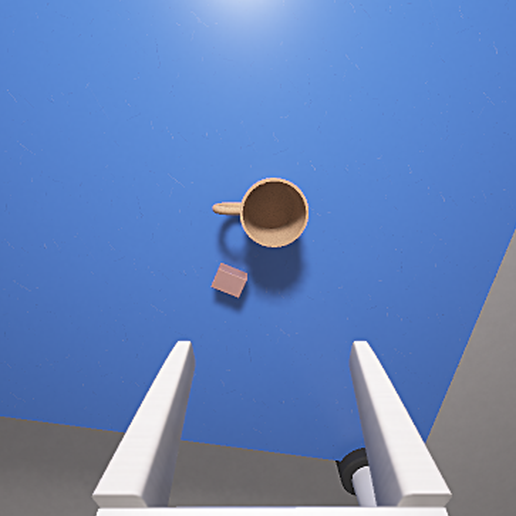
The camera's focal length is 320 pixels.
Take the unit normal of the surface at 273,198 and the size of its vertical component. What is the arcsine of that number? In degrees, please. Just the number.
90
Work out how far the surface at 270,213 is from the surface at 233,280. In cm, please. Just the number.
10
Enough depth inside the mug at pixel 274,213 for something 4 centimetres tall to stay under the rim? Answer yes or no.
Yes
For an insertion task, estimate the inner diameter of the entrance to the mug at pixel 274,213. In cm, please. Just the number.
7
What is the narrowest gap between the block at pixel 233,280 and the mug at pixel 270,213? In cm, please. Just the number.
7
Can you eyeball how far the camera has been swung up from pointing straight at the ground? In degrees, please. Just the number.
16
